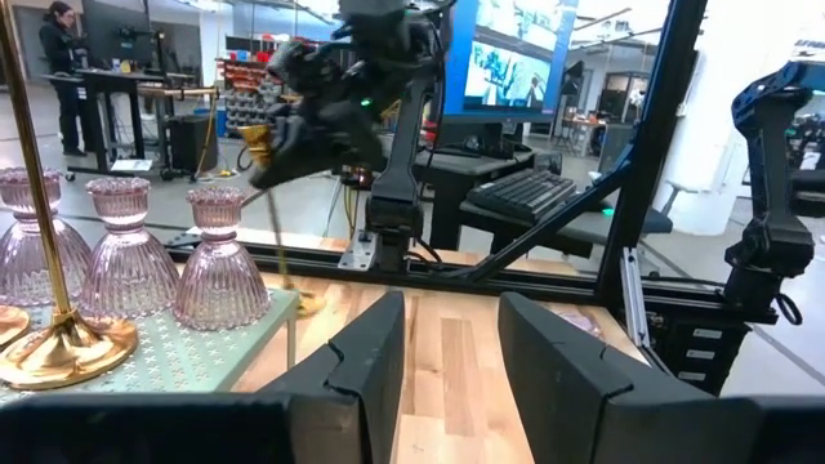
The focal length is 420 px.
Q: Must the jaws be moved left so they line up with the gold candlestick seen at (x=70, y=352)?
A: Yes
Q: How much farther forward along the tool axis is the gold candlestick seen at (x=70, y=352) than the fingertips? Tell me briefly.
A: 10.6 cm along the approach axis.
